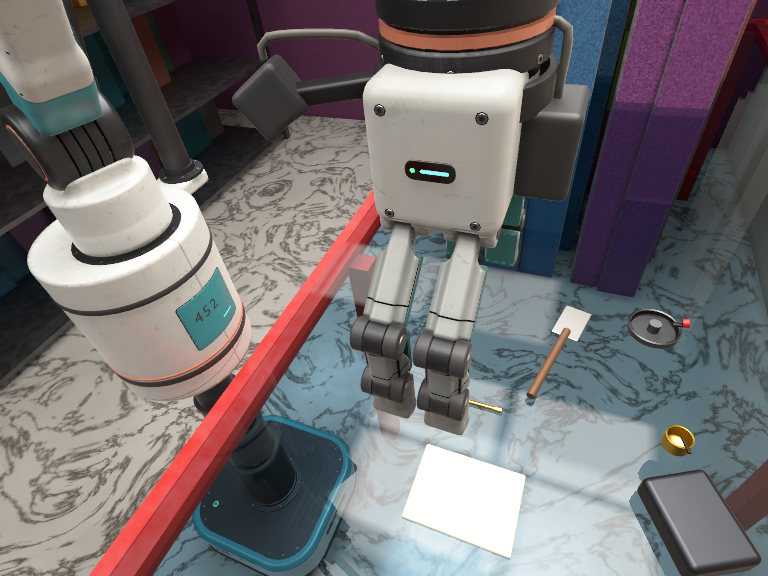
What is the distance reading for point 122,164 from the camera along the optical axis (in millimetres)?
701

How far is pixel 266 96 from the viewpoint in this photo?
0.185 meters

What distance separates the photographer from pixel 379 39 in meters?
0.166

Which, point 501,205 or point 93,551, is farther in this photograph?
point 93,551

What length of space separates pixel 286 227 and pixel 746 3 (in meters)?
2.418

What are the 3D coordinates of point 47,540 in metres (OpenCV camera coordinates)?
(-1.247, 0.936, 1.684)

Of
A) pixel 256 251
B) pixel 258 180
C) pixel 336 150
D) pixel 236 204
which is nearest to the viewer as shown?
pixel 256 251

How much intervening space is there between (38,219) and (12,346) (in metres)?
0.826

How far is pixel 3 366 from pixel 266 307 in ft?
4.283

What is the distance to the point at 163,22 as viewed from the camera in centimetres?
337.0

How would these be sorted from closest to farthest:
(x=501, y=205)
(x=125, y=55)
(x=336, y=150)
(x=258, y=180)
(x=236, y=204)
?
(x=501, y=205) < (x=125, y=55) < (x=236, y=204) < (x=258, y=180) < (x=336, y=150)

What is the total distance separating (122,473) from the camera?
72.72 inches

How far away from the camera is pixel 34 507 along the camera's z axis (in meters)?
1.780

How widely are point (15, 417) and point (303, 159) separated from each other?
2488mm

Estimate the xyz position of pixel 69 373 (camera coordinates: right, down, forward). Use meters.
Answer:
(-1.565, 0.425, 2.261)

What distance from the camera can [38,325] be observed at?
2.456 metres

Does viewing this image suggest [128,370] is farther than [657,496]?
Yes

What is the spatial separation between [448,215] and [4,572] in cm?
225.0

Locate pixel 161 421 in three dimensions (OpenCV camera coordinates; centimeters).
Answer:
(-98.3, 59.0, 200.7)

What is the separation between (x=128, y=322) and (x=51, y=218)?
260.0cm

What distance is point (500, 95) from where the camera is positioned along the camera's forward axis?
139mm

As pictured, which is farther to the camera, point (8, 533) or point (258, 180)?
point (258, 180)

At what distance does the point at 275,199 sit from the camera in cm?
325.5
